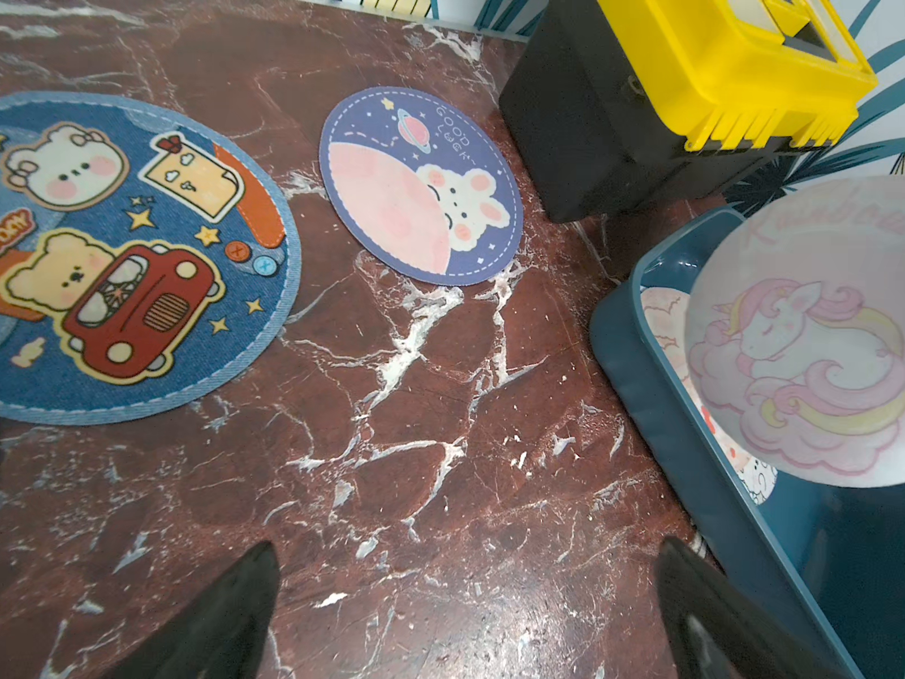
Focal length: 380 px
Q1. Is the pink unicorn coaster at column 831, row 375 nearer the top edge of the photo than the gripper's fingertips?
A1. yes

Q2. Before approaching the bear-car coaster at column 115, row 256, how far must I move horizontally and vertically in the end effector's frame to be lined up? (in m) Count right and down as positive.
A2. [-0.188, -0.033]

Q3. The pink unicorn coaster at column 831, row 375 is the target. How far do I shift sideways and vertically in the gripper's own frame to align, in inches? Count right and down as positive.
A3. [8.4, 1.2]

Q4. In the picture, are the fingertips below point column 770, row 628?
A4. no

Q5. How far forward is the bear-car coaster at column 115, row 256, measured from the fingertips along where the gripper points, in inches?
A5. 5.4

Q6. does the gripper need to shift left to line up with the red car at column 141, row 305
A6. yes

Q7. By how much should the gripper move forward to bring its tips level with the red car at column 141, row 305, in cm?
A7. 12.5

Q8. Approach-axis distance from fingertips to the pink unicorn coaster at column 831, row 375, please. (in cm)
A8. 12.6

